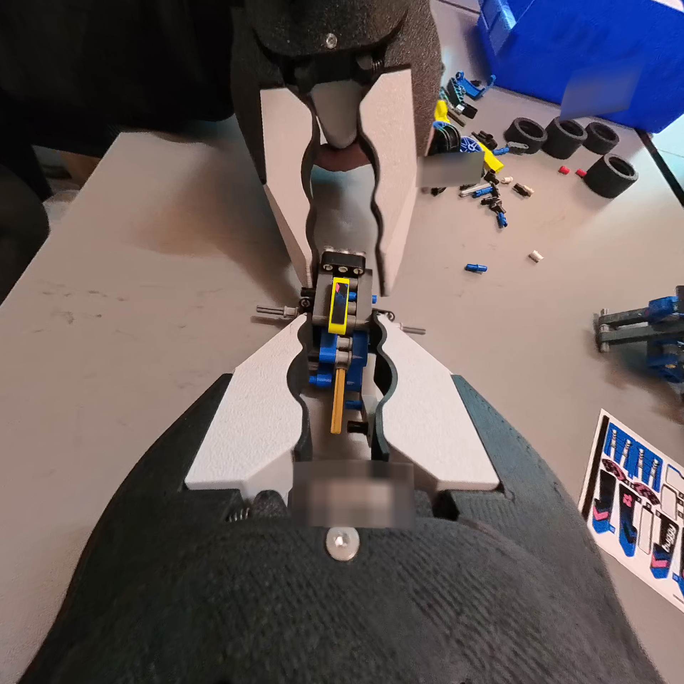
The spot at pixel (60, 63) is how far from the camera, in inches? Approximately 7.2 in.
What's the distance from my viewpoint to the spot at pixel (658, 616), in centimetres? Roughly 15.1 cm.
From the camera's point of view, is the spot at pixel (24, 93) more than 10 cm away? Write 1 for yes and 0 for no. 1
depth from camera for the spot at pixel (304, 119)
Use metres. Roughly 0.140 m from the viewpoint.
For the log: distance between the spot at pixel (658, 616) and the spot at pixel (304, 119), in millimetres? Roughly 313 mm in a straight line.
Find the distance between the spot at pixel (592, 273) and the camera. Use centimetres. Maybe 26.0 cm.
